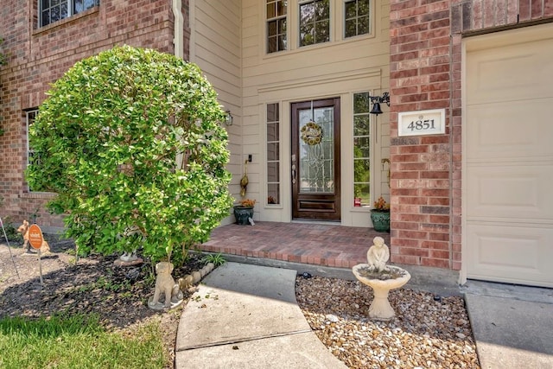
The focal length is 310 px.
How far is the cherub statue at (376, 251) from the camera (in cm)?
232.0
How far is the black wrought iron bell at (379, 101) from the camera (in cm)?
396.7
